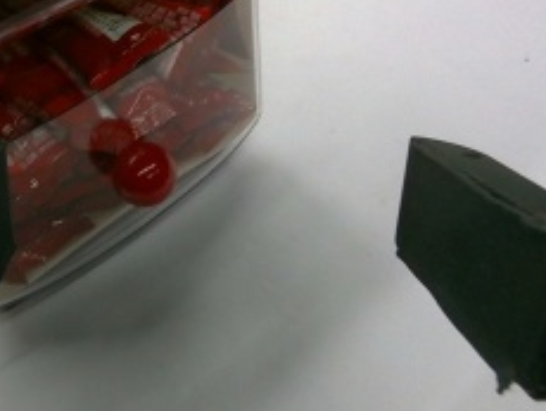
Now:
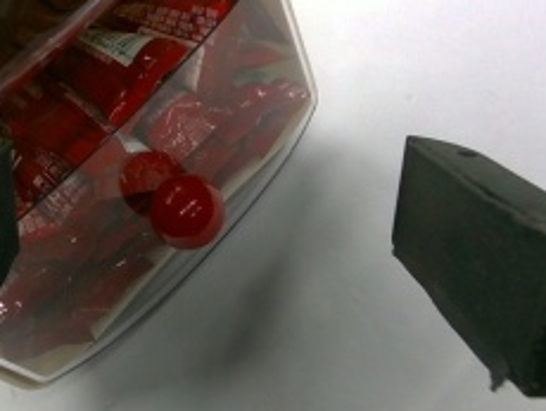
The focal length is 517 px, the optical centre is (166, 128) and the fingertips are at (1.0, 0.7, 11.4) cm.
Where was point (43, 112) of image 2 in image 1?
[27, 68]
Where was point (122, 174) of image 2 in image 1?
[93, 132]
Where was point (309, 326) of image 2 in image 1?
[222, 303]
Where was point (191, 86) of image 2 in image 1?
[162, 74]
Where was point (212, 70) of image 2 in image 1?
[184, 64]
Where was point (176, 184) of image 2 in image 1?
[140, 148]
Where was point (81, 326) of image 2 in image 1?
[19, 270]
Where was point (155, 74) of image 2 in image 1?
[137, 54]
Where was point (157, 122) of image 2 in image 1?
[128, 98]
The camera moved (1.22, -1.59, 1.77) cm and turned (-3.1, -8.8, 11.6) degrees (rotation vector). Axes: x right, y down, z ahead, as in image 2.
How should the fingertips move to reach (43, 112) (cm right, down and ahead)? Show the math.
In image 1: (27, 68)
Lens distortion: small
Without the rotation = (27, 68) rotated by (3.1, 8.8, -11.6) degrees = (97, 63)
Disparity in x = 97 - 43 = 54 px
Pixels from centre = 97 - 166 = -69 px
Depth = (focal length × move right - pixels from centre × move ahead) / disparity = (517 × 1.22 - (-69) × 1.77) / 54 = (630.74 - (-122.13)) / 54 = 752.87 / 54 = 13.9 cm
Right of the camera = (x - centre x) × depth / focal length = (43 - 166) × 13.9 / 517 = -3.3 cm
Down from the camera = (y - centre y) × depth / focal length = (112 - 128) × 13.9 / 517 = -0.4 cm
From the fingertips = (right, down, depth) - fingertips = (-3.3, -0.4, 13.9) - (1.0, 0.7, 11.4) = (-4.3, -1.1, 2.5) cm
Between the fingers? no
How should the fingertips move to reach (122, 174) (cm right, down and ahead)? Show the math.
In image 1: (93, 132)
Lens distortion: small
Without the rotation = (93, 132) rotated by (3.1, 8.8, -11.6) degrees = (172, 111)
Disparity in y = 111 - 174 = -63 px
Pixels from centre = 111 - 128 = -17 px
Depth = (focal length × move down - pixels from centre × move ahead) / disparity = (517 × (-1.59) - (-17) × 1.77) / (-63) = (-822.03 - (-30.09)) / (-63) = -791.94 / (-63) = 12.6 cm
Right of the camera = (x - centre x) × depth / focal length = (122 - 166) × 12.6 / 517 = -1.1 cm
Down from the camera = (y - centre y) × depth / focal length = (174 - 128) × 12.6 / 517 = 1.1 cm
From the fingertips = (right, down, depth) - fingertips = (-1.1, 1.1, 12.6) - (1.0, 0.7, 11.4) = (-2.1, 0.4, 1.2) cm
Between the fingers? maybe
